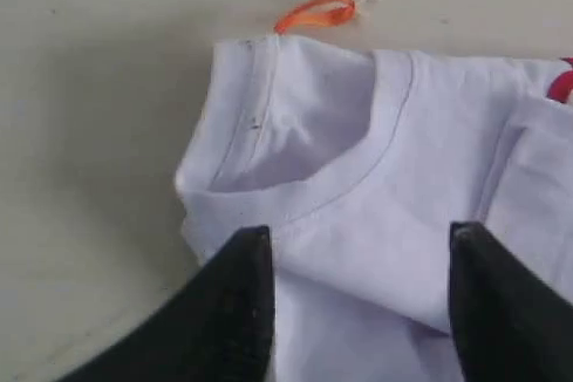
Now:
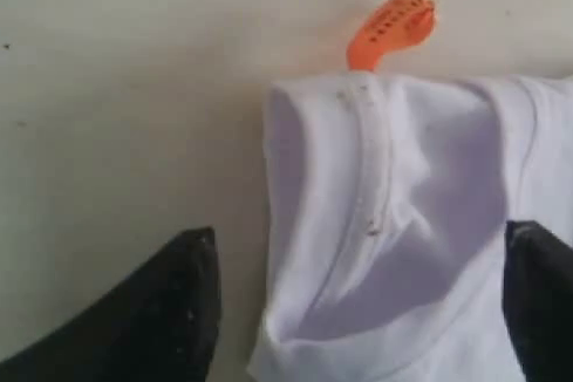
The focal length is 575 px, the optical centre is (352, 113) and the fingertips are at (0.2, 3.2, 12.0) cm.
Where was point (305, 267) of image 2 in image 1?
[206, 144]
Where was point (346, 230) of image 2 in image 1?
[236, 123]
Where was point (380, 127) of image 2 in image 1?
[268, 60]
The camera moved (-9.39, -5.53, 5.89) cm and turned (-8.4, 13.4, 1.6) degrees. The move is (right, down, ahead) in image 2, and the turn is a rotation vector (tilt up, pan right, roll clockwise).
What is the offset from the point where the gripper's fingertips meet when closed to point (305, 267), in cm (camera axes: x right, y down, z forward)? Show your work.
In image 1: (206, 144)
Lens distortion: small
With the camera's turn undone = (206, 144) rotated by (8.4, -13.4, -1.6) degrees = (50, 65)
Disparity in x = 50 - 305 = -255 px
Pixels from centre = 50 - 352 = -302 px
Depth = (focal length · move right - pixels from centre · move ahead) / disparity = (575 · (-9.39) - (-302) · 5.89) / (-255) = (-5399.25 - (-1778.78)) / (-255) = -3620.47 / (-255) = 14.2 cm
Right of the camera = (x - centre x) · depth / focal length = (305 - 352) · 14.2 / 575 = -1.2 cm
Down from the camera = (y - centre y) · depth / focal length = (267 - 113) · 14.2 / 575 = 3.8 cm
From the fingertips = (right, down, depth) - fingertips = (-1.2, 3.8, 14.2) - (0.2, 3.2, 12.0) = (-1.4, 0.6, 2.2) cm
Between the fingers? no
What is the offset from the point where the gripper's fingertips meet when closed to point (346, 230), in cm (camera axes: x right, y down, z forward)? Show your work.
In image 1: (236, 123)
Lens distortion: small
With the camera's turn undone = (236, 123) rotated by (8.4, -13.4, -1.6) degrees = (84, 41)
Disparity in x = 84 - 346 = -262 px
Pixels from centre = 84 - 352 = -268 px
Depth = (focal length · move right - pixels from centre · move ahead) / disparity = (575 · (-9.39) - (-268) · 5.89) / (-262) = (-5399.25 - (-1578.52)) / (-262) = -3820.73 / (-262) = 14.6 cm
Right of the camera = (x - centre x) · depth / focal length = (346 - 352) · 14.6 / 575 = -0.2 cm
Down from the camera = (y - centre y) · depth / focal length = (230 - 113) · 14.6 / 575 = 3.0 cm
From the fingertips = (right, down, depth) - fingertips = (-0.2, 3.0, 14.6) - (0.2, 3.2, 12.0) = (-0.4, -0.2, 2.6) cm
Between the fingers? no
